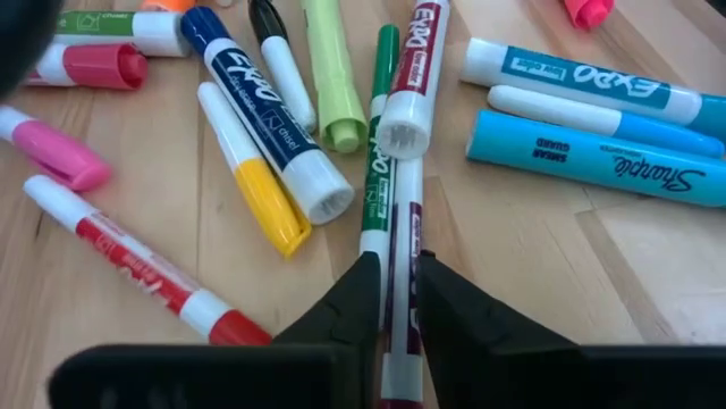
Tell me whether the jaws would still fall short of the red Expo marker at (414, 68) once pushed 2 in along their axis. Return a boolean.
False
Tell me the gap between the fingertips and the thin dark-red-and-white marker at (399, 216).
About 0.019 m.
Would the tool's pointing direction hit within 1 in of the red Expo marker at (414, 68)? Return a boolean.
False
